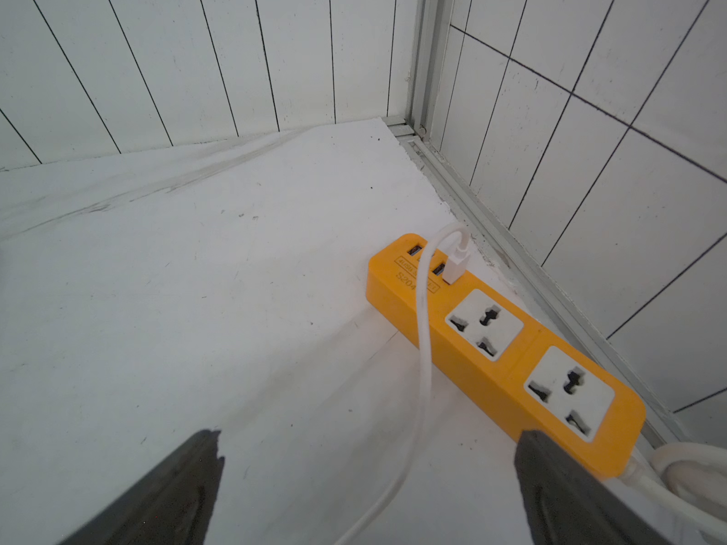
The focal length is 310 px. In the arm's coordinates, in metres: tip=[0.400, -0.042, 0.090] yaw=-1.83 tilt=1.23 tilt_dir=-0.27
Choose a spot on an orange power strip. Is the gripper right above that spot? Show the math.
Orange power strip: at (530, 380)
Where the gripper would land: (370, 500)
Offset right in the picture ≈ 0.082 m
Offset up in the picture ≈ 0.043 m
Picture right, in the arm's axes = (cos(yaw), sin(yaw)) = (cos(-1.83), sin(-1.83)) = (-0.256, -0.967)
Picture up, in the arm's axes = (-sin(yaw), cos(yaw)) = (0.967, -0.256)
Move = offset right × picture right + offset up × picture up = 0.082 × (-0.256, -0.967) + 0.043 × (0.967, -0.256) = (0.021, -0.090) m
Goal = tip + move = (0.400, -0.042) + (0.021, -0.090) = (0.421, -0.132) m
Length of the move = √(0.021² + (-0.090)²) = 0.092 m
Lined up (within 0.02 m)? 0.092 ≥ 0.02, so no
